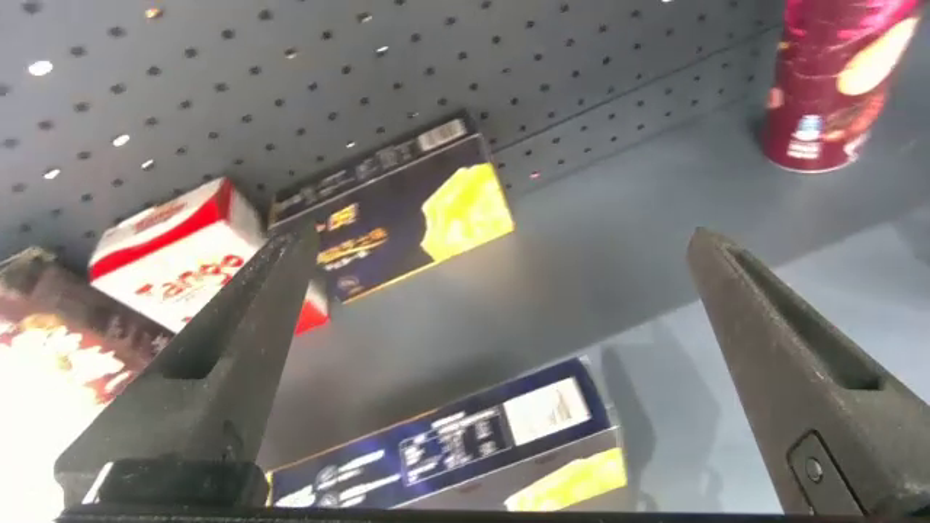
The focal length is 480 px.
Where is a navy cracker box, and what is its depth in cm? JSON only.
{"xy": [404, 208], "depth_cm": 34.7}
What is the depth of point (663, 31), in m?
0.342
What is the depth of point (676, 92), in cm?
38.2
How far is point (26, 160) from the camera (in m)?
0.284
